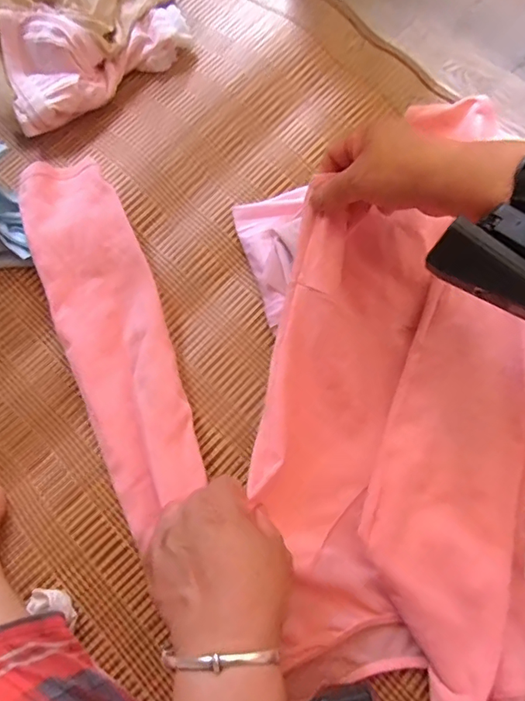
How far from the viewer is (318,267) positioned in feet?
1.232

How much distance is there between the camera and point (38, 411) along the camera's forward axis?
42.1 centimetres

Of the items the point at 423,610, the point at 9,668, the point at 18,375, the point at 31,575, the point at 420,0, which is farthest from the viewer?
the point at 420,0

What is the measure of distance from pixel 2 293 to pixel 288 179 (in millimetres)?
290

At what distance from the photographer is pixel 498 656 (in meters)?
0.318

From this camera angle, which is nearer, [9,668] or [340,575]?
[9,668]

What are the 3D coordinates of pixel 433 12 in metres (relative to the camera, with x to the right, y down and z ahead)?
(0.502, -0.992, 1.434)

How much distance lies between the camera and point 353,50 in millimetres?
517

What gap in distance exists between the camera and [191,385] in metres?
0.418

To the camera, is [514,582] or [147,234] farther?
[147,234]

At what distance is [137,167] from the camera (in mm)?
469

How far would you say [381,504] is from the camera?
13.57 inches

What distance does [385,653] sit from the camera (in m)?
0.339

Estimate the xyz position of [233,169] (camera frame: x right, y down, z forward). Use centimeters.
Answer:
(-2.9, -17.9, 47.6)

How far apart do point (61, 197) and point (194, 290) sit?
0.142m

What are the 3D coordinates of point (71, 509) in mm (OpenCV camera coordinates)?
(-157, 131, 389)

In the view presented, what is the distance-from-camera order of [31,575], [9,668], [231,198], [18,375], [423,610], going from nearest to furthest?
[9,668]
[423,610]
[31,575]
[18,375]
[231,198]

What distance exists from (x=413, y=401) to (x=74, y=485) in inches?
11.35

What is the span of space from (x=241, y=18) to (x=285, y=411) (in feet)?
1.460

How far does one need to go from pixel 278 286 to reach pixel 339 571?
0.765 ft

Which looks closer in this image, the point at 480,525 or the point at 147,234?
the point at 480,525

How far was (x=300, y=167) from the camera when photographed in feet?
1.556

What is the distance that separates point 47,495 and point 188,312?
197 mm
